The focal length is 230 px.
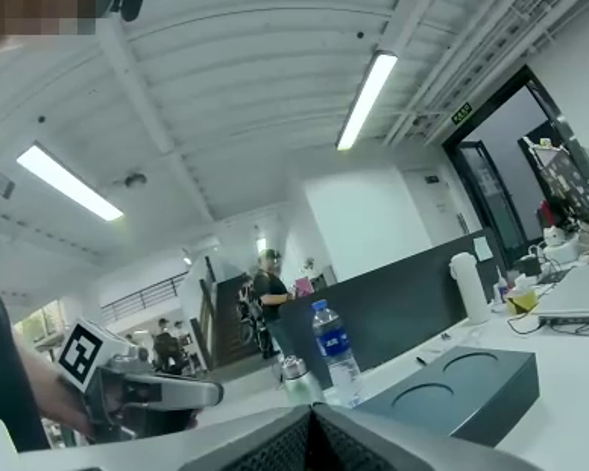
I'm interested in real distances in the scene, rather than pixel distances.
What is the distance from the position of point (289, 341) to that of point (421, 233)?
2912mm

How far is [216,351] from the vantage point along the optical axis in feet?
10.832

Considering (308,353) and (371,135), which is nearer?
(308,353)

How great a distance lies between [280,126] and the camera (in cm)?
248.8

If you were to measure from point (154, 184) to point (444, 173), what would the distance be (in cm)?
400.7

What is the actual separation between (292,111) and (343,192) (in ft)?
3.606

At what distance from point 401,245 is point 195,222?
3.072 meters

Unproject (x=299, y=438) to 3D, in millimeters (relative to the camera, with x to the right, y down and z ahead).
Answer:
(1, 85, 74)

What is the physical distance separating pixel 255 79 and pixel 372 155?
1.851 metres

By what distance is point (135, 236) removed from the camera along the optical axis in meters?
3.231

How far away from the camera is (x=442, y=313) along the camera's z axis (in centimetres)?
56.1

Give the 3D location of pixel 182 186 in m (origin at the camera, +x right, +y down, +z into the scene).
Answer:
(-1.272, -0.596, 2.584)

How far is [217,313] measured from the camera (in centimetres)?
349.4

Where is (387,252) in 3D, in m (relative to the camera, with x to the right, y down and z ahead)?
(1.131, 0.186, 2.666)

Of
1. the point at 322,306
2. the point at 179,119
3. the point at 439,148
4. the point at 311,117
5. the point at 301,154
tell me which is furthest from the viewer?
the point at 439,148

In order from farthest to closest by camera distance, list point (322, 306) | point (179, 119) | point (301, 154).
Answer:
point (301, 154) → point (179, 119) → point (322, 306)

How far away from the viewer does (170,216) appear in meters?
3.199

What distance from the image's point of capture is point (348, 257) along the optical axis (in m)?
2.606

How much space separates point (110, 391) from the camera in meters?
0.167

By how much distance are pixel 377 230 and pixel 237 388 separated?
9.312 feet

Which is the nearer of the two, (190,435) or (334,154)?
(190,435)

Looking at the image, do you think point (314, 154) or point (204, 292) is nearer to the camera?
point (314, 154)

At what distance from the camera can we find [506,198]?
285.9cm
